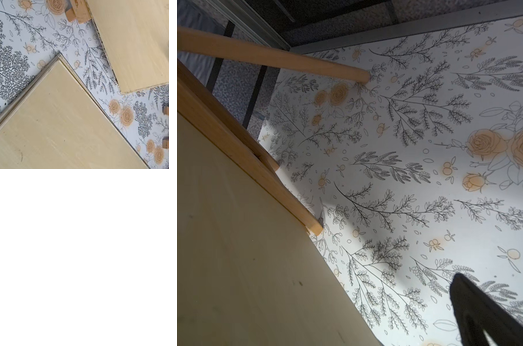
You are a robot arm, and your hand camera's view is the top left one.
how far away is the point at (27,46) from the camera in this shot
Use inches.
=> 14.3
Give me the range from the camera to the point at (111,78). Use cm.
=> 46.8
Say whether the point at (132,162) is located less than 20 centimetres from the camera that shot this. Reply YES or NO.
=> NO
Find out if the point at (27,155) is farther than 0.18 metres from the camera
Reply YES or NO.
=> YES
